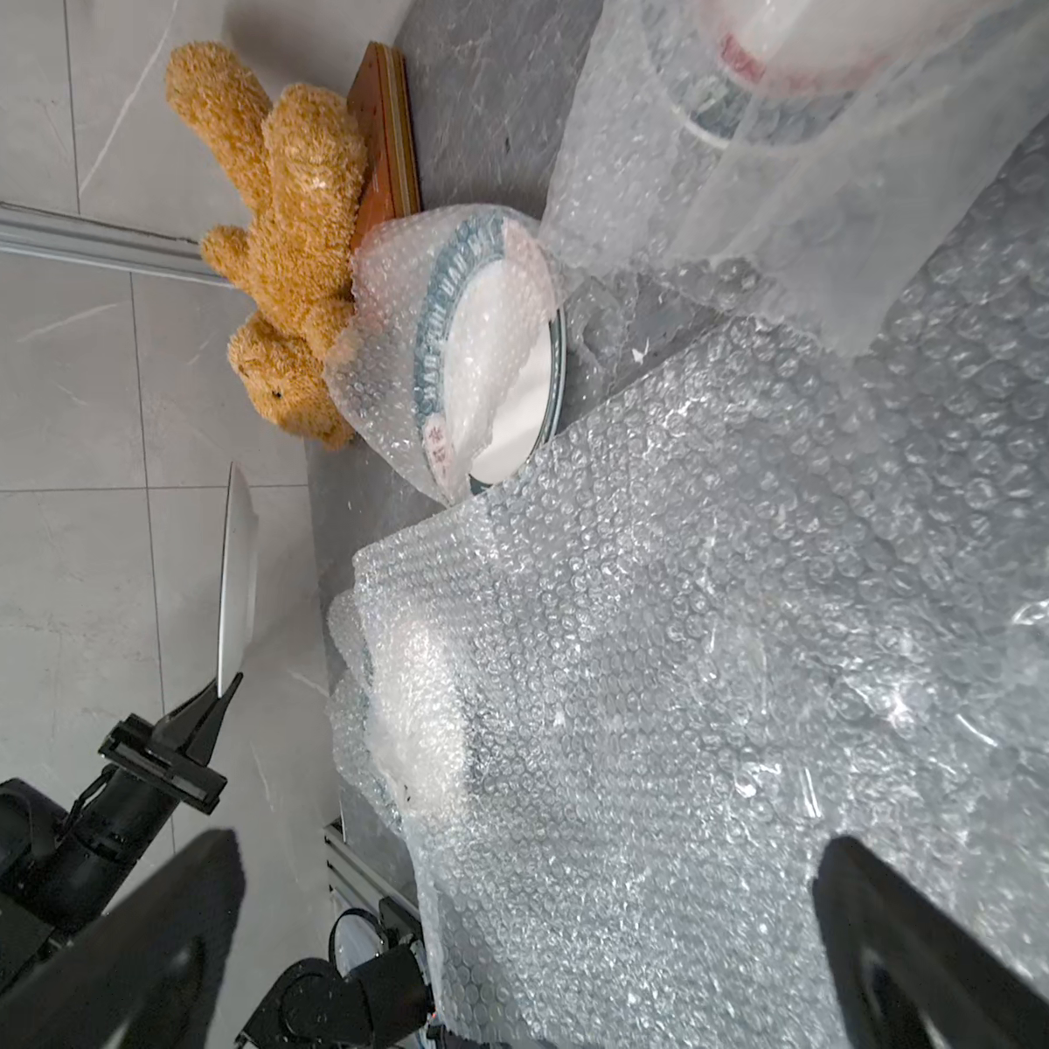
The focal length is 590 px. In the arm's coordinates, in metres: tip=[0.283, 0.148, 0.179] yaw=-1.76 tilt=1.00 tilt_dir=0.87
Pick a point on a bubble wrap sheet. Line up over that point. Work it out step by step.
Bubble wrap sheet: at (971, 595)
Going straight down, the gripper lands at: (952, 682)
Offset right in the picture: about 0.004 m
Offset up in the picture: about 0.027 m
Picture right, in the arm's axes = (cos(yaw), sin(yaw)) = (cos(-1.76), sin(-1.76)) = (-0.188, -0.982)
Picture up, in the arm's axes = (-sin(yaw), cos(yaw)) = (0.982, -0.188)
Move = offset right * picture right + offset up * picture up = 0.004 * (-0.188, -0.982) + 0.027 * (0.982, -0.188) = (0.026, -0.009) m
Goal = tip + move = (0.283, 0.148) + (0.026, -0.009) = (0.309, 0.139) m
Length of the move = sqrt(0.026^2 + (-0.009)^2) = 0.028 m
Lined up before moving (within 0.02 m)? 0.028 >= 0.02, so no
